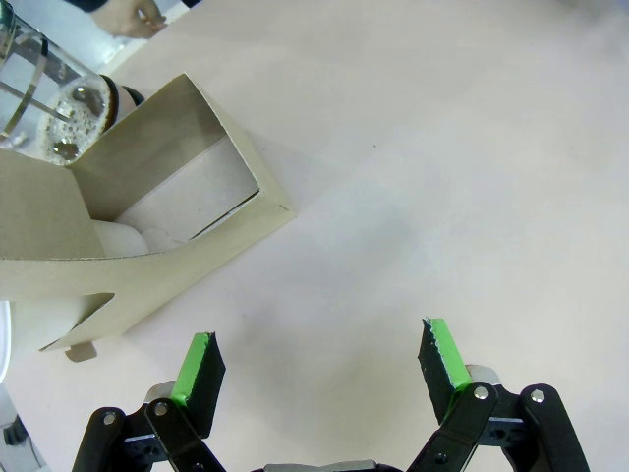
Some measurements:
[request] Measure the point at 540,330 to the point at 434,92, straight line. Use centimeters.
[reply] 19.1
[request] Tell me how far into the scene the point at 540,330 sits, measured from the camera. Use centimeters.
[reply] 21.5
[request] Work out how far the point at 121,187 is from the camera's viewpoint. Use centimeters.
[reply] 23.3
